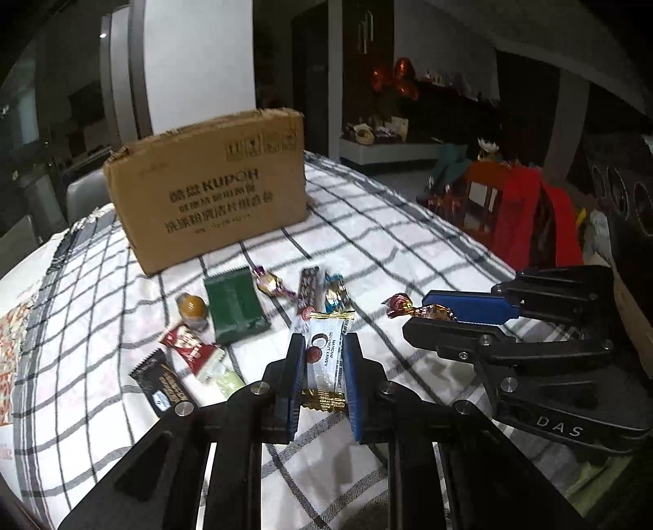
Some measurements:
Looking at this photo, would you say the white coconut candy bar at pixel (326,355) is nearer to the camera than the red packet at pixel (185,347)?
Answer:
Yes.
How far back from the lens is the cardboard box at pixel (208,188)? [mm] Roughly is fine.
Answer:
About 241 millimeters from the camera.
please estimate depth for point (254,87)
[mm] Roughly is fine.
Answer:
Looks like 1064 millimeters.
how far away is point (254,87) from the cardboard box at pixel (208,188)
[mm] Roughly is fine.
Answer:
Roughly 1289 millimeters in a straight line.
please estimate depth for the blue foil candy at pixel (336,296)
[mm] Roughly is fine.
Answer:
It's 226 millimeters away.
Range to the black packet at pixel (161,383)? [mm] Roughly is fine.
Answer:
Roughly 158 millimeters.
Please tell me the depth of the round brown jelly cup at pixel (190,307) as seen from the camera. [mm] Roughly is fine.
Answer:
Looks like 208 millimeters.
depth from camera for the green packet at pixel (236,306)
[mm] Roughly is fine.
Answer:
About 220 millimeters from the camera.
